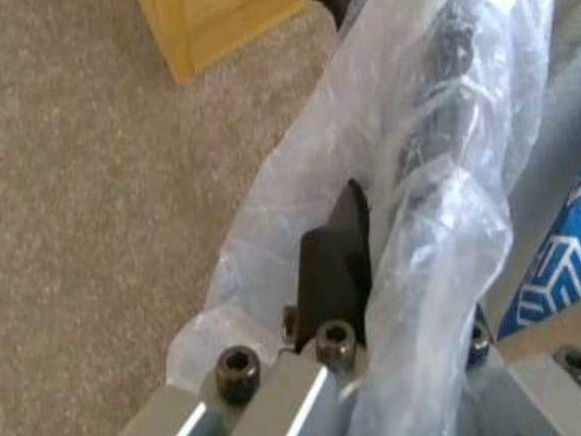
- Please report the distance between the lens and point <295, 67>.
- 0.426 m or so.
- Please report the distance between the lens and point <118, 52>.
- 0.417 m or so.
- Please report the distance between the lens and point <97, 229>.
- 0.377 m or so.
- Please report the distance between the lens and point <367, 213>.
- 0.123 m or so.
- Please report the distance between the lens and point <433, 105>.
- 0.105 m or so.
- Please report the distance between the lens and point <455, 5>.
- 0.110 m or so.
